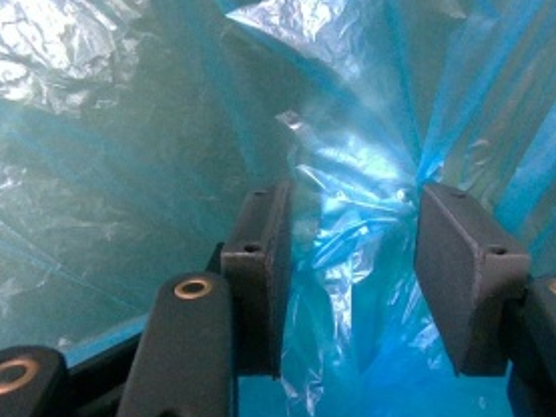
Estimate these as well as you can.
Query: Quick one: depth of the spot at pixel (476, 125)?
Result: About 14.9 cm.
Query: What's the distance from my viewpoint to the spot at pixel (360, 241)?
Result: Roughly 14.9 cm from the viewpoint.
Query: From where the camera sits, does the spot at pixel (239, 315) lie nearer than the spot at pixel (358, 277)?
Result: yes
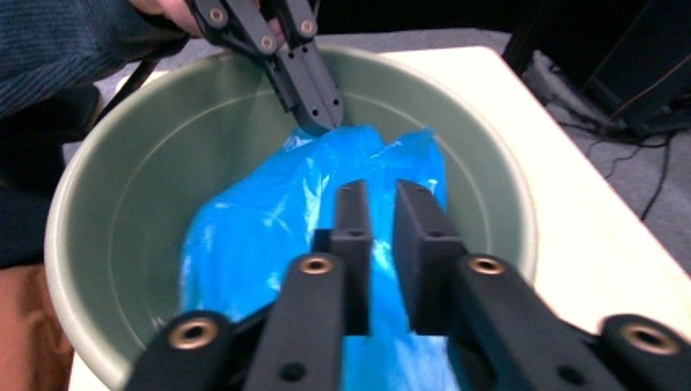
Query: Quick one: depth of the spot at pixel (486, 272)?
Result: About 6.6 cm.
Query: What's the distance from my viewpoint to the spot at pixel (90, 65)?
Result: Roughly 25.3 cm from the viewpoint.
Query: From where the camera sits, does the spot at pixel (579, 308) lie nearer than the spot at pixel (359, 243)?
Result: no
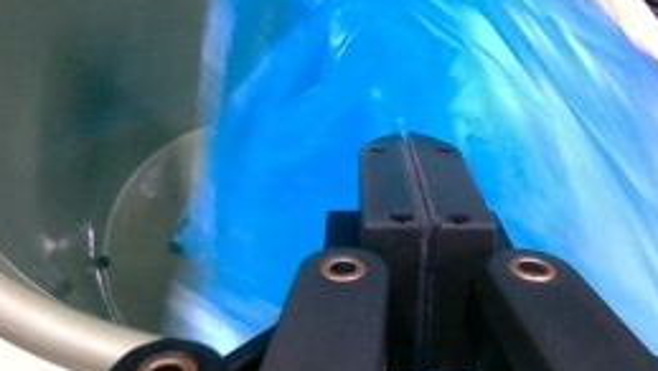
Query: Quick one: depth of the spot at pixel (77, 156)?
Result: About 26.5 cm.
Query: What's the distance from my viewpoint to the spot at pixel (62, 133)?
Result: Roughly 24.3 cm from the viewpoint.
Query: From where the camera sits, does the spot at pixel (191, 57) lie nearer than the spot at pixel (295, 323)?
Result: no
